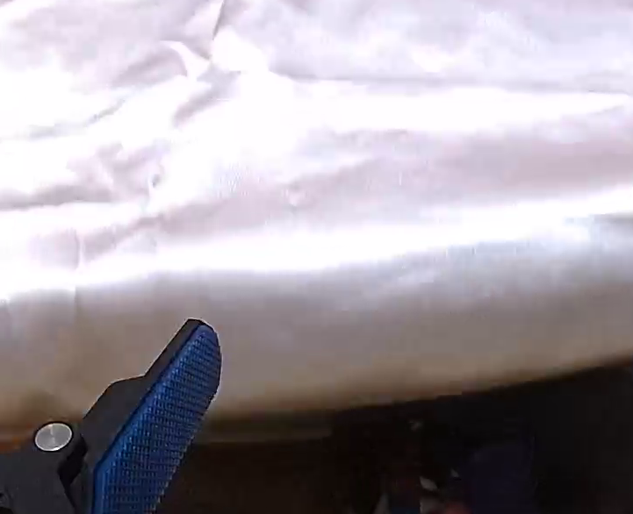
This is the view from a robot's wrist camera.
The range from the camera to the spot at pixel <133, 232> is 16.2 centimeters.
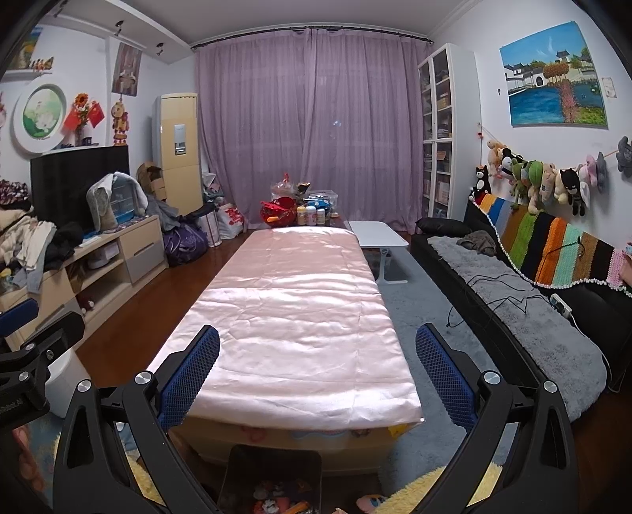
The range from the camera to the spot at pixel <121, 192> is 137.6 centimeters.
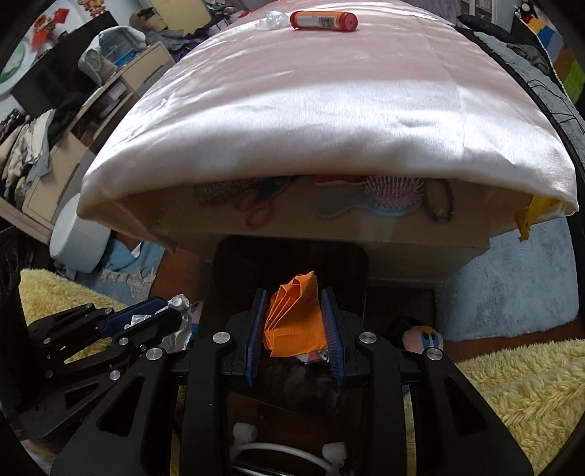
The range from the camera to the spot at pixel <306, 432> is 34.3 centimeters.
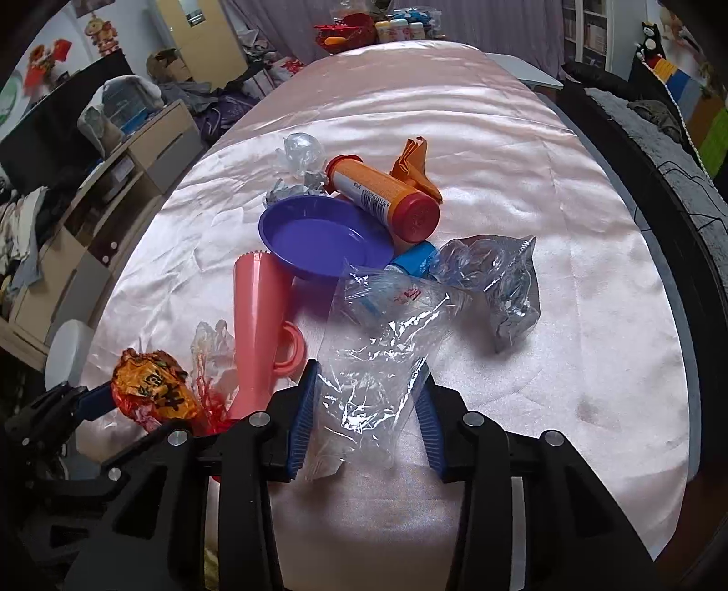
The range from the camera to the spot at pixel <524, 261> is 9.5 centimeters.
